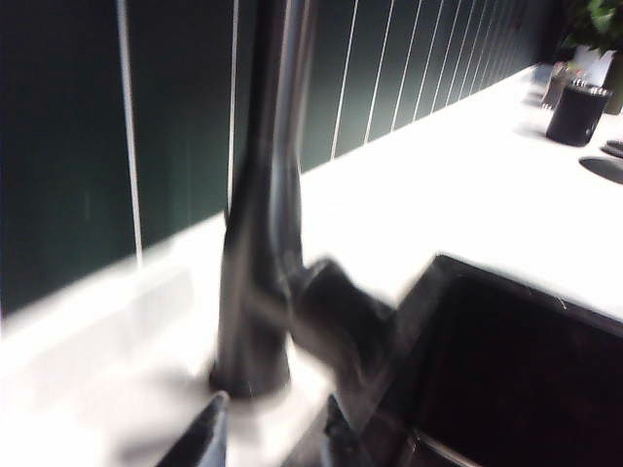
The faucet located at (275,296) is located 117mm from the end effector's fingertips.
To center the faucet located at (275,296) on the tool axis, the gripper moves 13mm left and 49mm down.
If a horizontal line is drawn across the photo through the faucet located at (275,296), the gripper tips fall below it.
